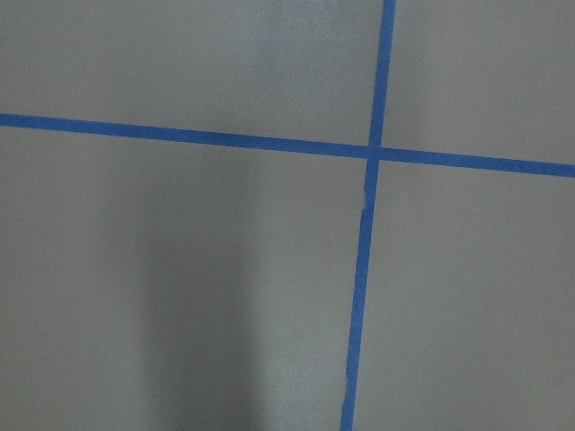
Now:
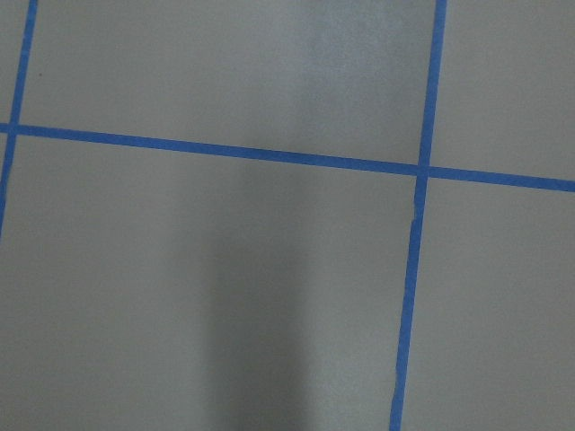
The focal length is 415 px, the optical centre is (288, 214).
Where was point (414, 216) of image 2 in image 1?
[365, 204]
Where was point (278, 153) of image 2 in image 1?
[215, 136]
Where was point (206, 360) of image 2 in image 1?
[141, 366]
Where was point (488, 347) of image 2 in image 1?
[444, 341]
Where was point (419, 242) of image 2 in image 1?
[370, 232]
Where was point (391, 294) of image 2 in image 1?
[341, 288]
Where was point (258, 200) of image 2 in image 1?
[194, 189]
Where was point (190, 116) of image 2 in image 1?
[115, 95]
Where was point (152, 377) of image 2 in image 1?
[82, 386]
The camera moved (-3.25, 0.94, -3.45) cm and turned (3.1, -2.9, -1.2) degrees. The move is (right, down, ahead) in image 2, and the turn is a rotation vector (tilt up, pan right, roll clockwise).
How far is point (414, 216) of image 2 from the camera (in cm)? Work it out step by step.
Match in image 1: (365, 204)
Lens distortion: small
Corrected for the turn = (365, 204) rotated by (-3.1, 2.9, 1.2) degrees = (387, 228)
Shift in x = 387 - 414 = -27 px
Pixels from centre = 387 - 288 = 99 px
Depth = (focal length * move right - pixels from centre * move ahead) / shift = (415 * (-3.25) - 99 * (-3.45)) / (-27) = (-1348.75 - (-341.55)) / (-27) = -1007.2 / (-27) = 37.3 cm
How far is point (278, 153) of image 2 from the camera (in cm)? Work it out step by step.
Match in image 1: (215, 136)
Lens distortion: small
Corrected for the turn = (215, 136) rotated by (-3.1, 2.9, 1.2) degrees = (238, 158)
Shift in x = 238 - 278 = -40 px
Pixels from centre = 238 - 288 = -50 px
Depth = (focal length * move right - pixels from centre * move ahead) / shift = (415 * (-3.25) - (-50) * (-3.45)) / (-40) = (-1348.75 - 172.5) / (-40) = -1521.25 / (-40) = 38.0 cm
